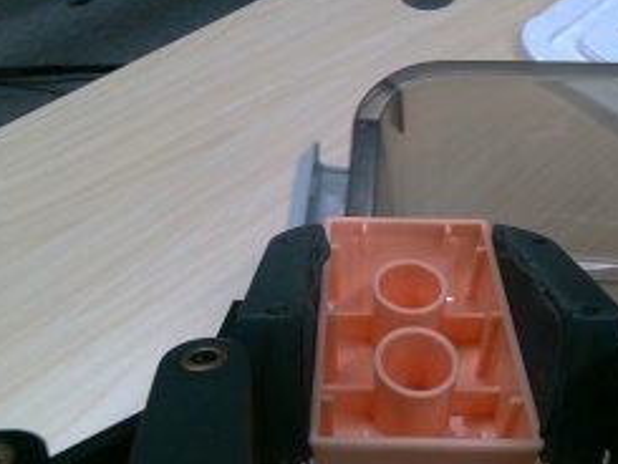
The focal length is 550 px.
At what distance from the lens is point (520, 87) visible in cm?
21.8

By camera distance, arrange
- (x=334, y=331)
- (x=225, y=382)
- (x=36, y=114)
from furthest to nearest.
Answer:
(x=36, y=114)
(x=334, y=331)
(x=225, y=382)

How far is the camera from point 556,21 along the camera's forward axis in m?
0.404

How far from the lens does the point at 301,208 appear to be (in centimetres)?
20.2

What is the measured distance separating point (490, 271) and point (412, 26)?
37.9 centimetres

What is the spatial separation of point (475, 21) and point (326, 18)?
11.9 centimetres

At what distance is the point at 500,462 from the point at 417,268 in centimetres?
3.5

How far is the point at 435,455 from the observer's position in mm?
76

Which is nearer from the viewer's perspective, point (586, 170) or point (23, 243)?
point (586, 170)

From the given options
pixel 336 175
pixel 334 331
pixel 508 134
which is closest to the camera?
pixel 334 331

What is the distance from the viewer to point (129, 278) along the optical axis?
33.7cm

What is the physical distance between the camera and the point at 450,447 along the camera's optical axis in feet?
0.245

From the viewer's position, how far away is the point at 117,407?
295 millimetres

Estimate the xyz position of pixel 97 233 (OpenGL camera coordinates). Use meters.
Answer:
(-0.132, -0.001, -0.358)

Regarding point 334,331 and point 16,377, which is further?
point 16,377

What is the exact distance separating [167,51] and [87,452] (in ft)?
1.387

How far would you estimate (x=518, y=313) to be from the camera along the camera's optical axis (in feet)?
0.288

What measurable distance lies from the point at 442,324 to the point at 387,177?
0.134m

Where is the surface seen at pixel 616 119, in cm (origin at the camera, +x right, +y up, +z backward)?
(13.4, 4.9, -22.7)

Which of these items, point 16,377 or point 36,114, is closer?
point 16,377

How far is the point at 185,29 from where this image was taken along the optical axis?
4.737 ft

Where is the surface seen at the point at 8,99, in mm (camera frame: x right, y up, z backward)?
(-704, 312, -1368)

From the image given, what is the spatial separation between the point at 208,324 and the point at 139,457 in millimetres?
263
